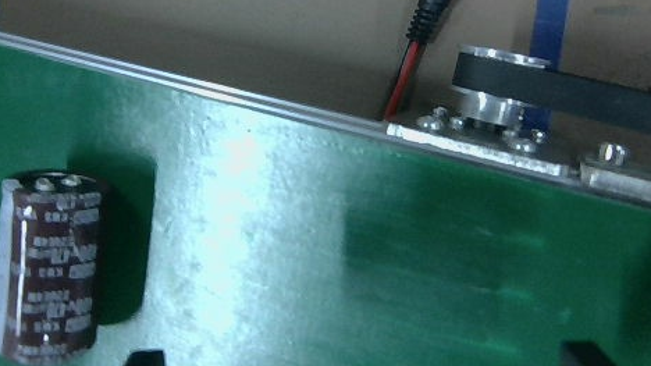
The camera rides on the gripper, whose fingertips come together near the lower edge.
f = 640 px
(1) How far forward until the jaws are level with the capacitor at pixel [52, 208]?
(A) 2.6 cm (B) 1.5 cm (C) 0.5 cm (D) 0.9 cm
Solution: A
(2) In the eye-in-hand camera, how far vertically is the capacitor from the gripper's approach line?
(A) down 3.2 cm (B) up 3.2 cm
Solution: B
(3) For the capacitor, what's the left/right correction for the gripper?
(A) right 8.6 cm (B) left 8.6 cm
Solution: B
